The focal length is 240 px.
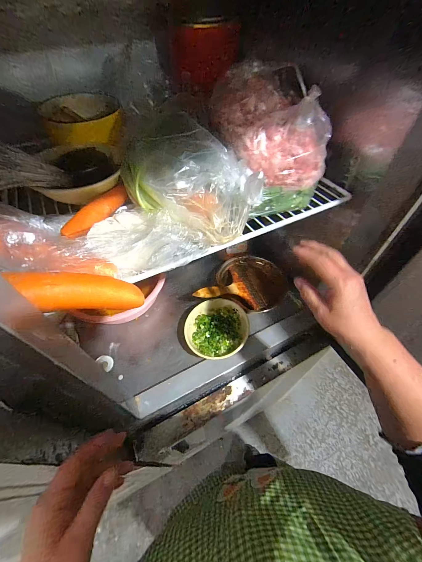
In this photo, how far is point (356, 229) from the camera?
454 mm

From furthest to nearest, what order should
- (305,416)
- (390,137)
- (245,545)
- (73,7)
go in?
(305,416) > (73,7) > (390,137) > (245,545)

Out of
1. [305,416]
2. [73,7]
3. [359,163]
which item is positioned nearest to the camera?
[359,163]

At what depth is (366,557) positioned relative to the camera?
0.616 ft

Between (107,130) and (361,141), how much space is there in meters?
0.453

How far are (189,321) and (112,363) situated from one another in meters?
0.218

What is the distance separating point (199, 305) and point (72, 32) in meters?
0.635

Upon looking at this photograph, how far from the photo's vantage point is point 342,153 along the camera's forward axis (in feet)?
1.404

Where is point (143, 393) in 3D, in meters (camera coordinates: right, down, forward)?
(-0.152, 0.253, 0.541)

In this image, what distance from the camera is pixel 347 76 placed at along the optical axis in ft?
1.237

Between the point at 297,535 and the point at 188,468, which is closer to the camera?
the point at 297,535

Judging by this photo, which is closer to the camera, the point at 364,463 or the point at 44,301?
the point at 44,301

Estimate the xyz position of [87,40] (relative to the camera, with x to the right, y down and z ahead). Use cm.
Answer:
(-25.4, -49.5, 49.4)

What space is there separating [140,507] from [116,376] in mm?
975

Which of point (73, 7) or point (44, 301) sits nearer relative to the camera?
point (44, 301)

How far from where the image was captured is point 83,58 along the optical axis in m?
0.509

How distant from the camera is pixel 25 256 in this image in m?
0.268

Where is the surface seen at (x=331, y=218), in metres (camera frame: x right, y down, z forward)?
(0.247, -0.129, 0.492)

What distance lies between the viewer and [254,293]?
0.700 meters

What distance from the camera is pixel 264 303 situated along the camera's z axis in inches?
26.78

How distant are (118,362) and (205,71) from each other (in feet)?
2.236

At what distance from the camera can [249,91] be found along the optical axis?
35.5cm

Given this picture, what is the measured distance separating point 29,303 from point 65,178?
8.46 inches
